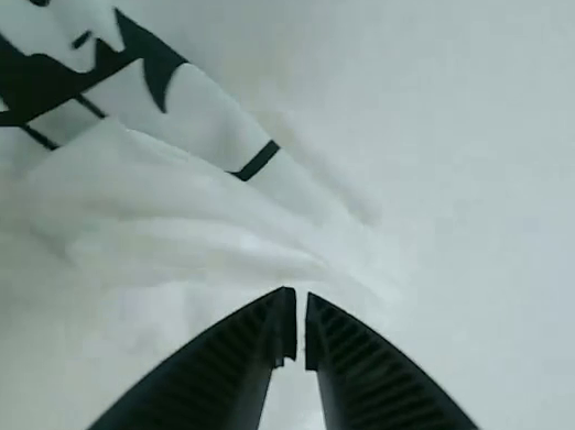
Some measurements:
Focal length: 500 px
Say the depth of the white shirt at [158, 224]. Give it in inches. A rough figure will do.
Approx. 7 inches
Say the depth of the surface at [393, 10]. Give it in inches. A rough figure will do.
Approx. 7 inches
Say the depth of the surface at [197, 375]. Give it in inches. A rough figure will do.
Approx. 4 inches
